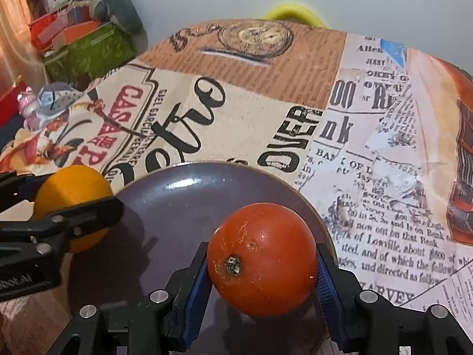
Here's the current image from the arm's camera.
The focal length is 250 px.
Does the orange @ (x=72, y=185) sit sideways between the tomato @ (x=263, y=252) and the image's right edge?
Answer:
No.
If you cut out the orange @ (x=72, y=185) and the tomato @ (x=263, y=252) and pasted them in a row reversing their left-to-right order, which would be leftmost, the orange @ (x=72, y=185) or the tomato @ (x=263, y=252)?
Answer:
The tomato.
